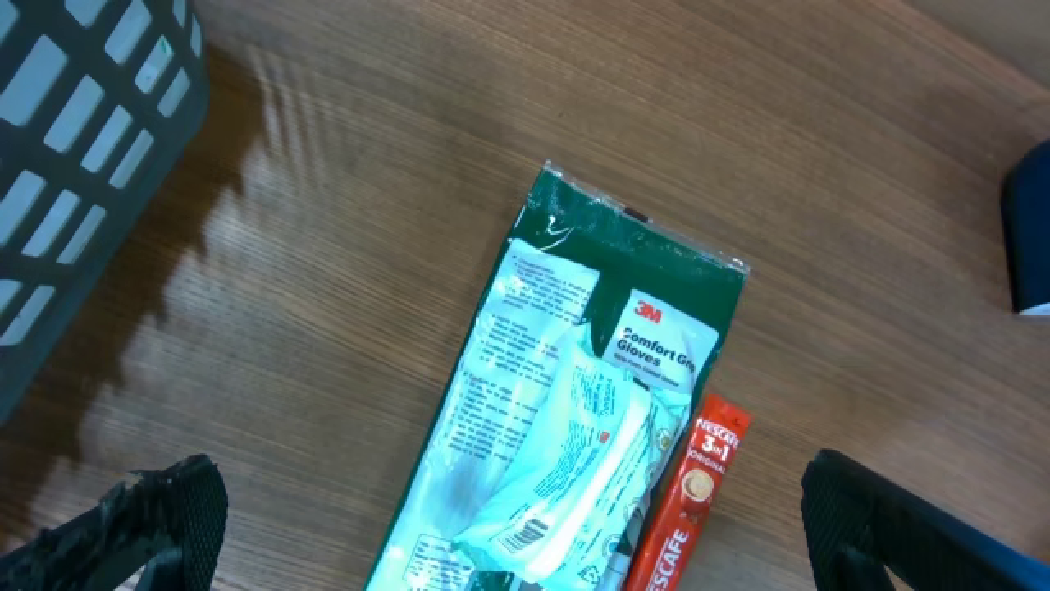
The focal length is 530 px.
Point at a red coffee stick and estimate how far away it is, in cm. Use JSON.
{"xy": [665, 550], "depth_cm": 28.5}
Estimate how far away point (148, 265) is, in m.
0.265
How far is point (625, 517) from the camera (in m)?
0.249
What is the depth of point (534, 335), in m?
0.282
